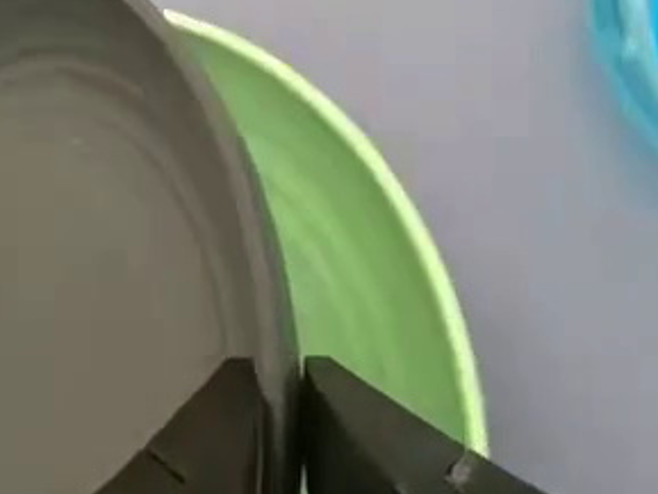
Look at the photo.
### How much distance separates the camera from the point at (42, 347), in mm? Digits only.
138

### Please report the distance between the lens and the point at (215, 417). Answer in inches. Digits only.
3.2

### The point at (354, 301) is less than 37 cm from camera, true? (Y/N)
Y.

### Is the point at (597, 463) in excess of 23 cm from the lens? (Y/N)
N.

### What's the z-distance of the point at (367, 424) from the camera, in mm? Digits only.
83

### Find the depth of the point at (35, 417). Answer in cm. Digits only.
13.6

